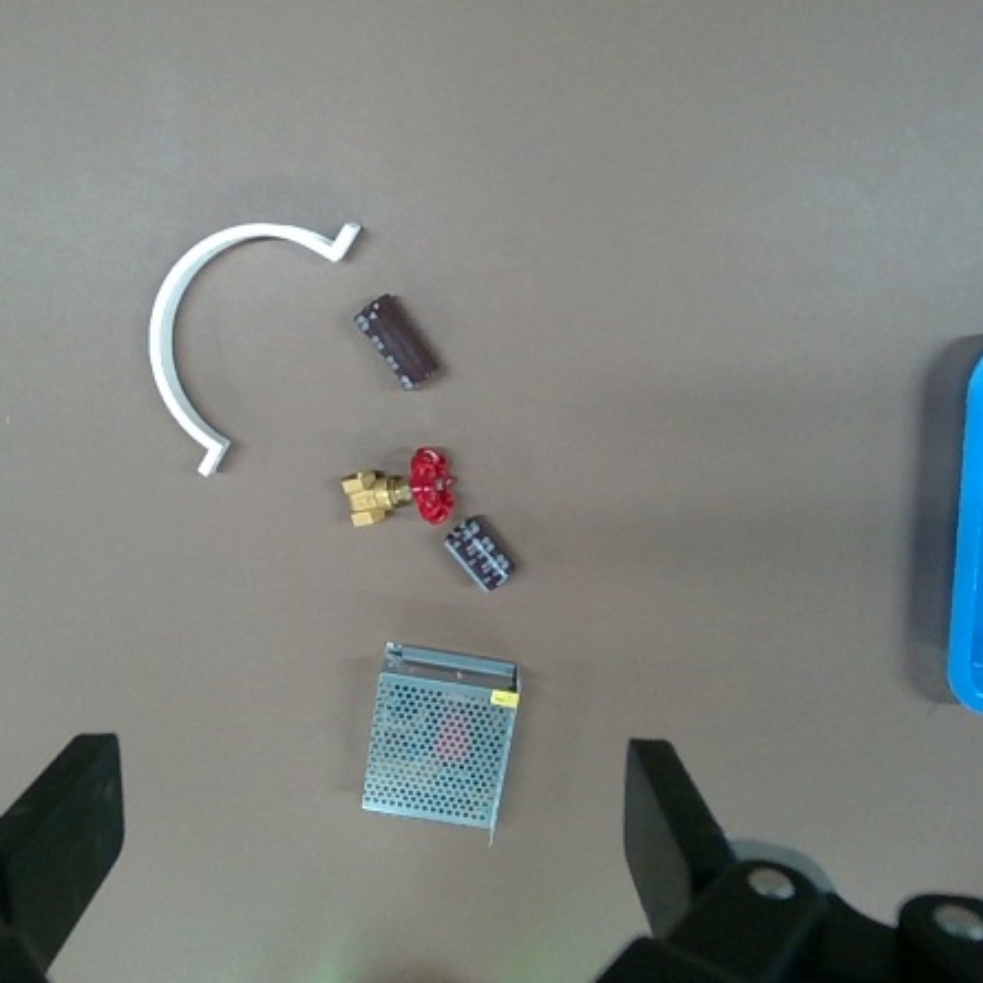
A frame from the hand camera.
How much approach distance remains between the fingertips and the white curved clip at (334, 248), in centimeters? 41
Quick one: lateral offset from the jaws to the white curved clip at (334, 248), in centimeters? 5 left
